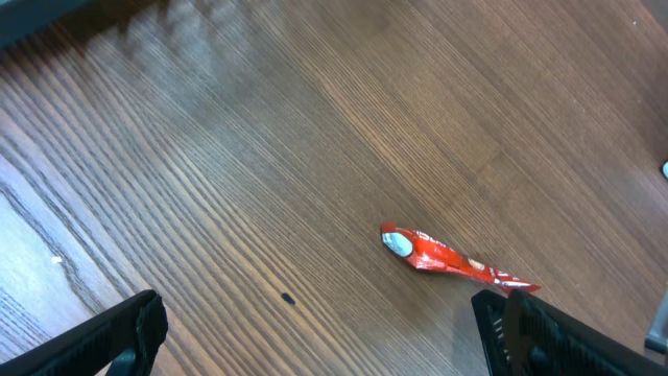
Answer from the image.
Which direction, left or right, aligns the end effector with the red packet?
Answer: My answer: right.
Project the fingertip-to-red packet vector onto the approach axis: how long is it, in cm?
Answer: Approximately 16.8 cm.
